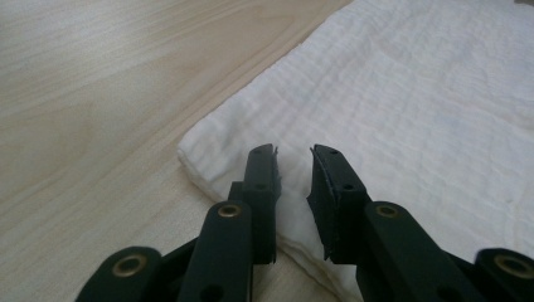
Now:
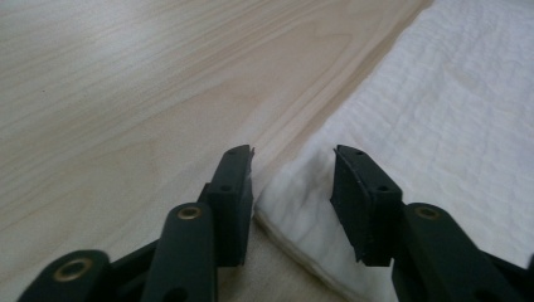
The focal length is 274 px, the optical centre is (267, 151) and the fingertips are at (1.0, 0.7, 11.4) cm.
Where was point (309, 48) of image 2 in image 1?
[252, 27]
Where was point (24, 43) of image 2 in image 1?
out of view
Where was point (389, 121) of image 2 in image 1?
[313, 79]
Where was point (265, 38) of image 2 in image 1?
[210, 18]
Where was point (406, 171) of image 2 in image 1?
[326, 124]
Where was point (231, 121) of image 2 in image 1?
[167, 88]
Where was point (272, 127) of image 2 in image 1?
[207, 94]
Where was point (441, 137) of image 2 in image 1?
[362, 97]
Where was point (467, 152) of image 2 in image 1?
[387, 110]
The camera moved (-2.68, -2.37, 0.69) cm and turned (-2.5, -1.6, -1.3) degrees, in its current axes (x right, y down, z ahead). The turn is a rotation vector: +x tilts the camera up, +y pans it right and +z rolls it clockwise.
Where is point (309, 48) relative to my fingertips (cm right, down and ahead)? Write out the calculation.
In image 1: (252, 27)
Lens distortion: small
Without the rotation = (252, 27) rotated by (2.5, 1.6, 1.3) degrees = (262, 12)
Disparity in x = 262 - 309 = -47 px
Pixels from centre = 262 - 267 = -5 px
Depth = (focal length × move right - pixels from centre × move ahead) / disparity = (274 × (-2.68) - (-5) × 0.69) / (-47) = (-734.32 - (-3.45)) / (-47) = -730.87 / (-47) = 15.6 cm
Right of the camera = (x - centre x) × depth / focal length = (309 - 267) × 15.6 / 274 = 2.4 cm
Down from the camera = (y - centre y) × depth / focal length = (48 - 151) × 15.6 / 274 = -5.9 cm
From the fingertips = (right, down, depth) - fingertips = (2.4, -5.9, 15.6) - (1.0, 0.7, 11.4) = (1.4, -6.6, 4.2) cm
Is that point where the fingertips would close? no
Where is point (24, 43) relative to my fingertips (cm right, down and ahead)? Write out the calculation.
In image 1: out of view, so can't triangulate
Depth ≈ 13.5 cm
Right of the camera = (x - centre x) × depth / focal length = (24 - 267) × 13.5 / 274 = -12.0 cm
Down from the camera = (y - centre y) × depth / focal length = (43 - 151) × 13.5 / 274 = -5.3 cm
From the fingertips = (right, down, depth) - fingertips = (-12.0, -5.3, 13.5) - (1.0, 0.7, 11.4) = (-13.0, -6.0, 2.1) cm
Is that point where the fingertips would close? no
